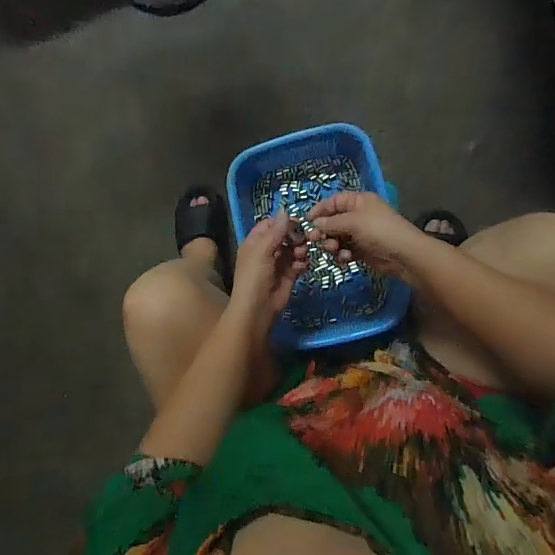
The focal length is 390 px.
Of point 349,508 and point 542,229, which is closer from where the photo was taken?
point 349,508

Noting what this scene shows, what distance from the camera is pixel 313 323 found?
0.599 meters

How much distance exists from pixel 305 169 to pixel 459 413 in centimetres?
40.1

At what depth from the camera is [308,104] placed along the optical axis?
93.9 centimetres

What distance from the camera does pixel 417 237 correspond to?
0.374m

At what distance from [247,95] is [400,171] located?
1.331 ft

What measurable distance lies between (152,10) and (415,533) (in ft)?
3.730

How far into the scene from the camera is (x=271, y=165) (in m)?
0.604

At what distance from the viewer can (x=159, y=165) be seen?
3.344 feet

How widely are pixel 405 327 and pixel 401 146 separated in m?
0.515

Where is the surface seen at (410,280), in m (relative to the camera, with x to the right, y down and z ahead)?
(0.135, 0.003, 0.397)

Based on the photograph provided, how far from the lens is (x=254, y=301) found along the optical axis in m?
0.423

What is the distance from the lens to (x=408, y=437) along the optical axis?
27.9 cm

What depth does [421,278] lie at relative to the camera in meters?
0.388

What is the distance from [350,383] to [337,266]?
19.0 cm

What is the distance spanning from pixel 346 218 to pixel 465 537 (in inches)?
11.21

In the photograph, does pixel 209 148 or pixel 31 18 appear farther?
pixel 31 18

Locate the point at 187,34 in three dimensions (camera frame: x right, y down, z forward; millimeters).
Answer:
(-222, -602, 970)

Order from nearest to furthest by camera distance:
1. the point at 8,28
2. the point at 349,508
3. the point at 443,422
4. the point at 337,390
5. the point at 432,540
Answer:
the point at 432,540 → the point at 349,508 → the point at 443,422 → the point at 337,390 → the point at 8,28

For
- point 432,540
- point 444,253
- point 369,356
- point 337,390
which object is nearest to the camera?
point 432,540

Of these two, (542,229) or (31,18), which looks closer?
(542,229)

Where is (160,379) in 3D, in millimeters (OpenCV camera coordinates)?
(-137, 119, 459)

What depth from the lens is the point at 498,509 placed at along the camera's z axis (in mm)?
224
